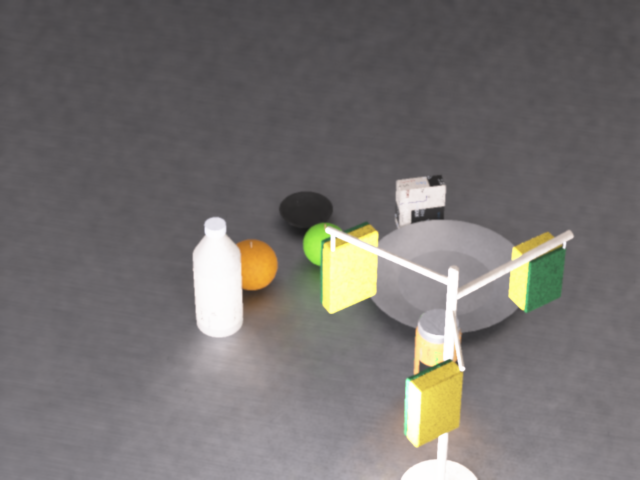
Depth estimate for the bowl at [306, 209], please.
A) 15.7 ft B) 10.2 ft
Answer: B
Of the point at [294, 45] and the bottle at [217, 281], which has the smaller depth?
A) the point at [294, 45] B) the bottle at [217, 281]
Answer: B
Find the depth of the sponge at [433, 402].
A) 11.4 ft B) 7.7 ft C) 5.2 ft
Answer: B
